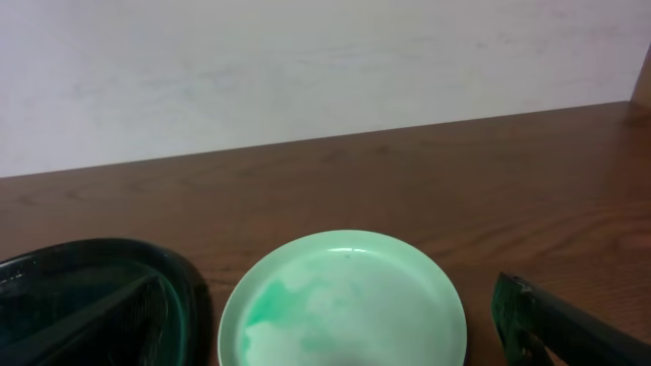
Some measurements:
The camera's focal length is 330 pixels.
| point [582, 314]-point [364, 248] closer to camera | point [582, 314] |
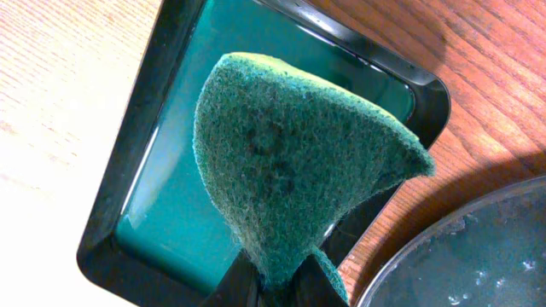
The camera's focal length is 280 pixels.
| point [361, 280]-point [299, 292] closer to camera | point [299, 292] |
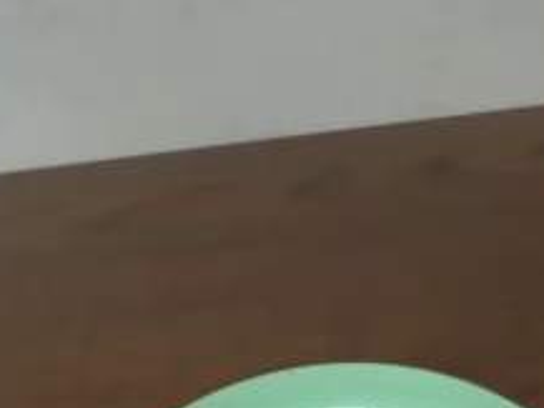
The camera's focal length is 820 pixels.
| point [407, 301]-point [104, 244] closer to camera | point [407, 301] |
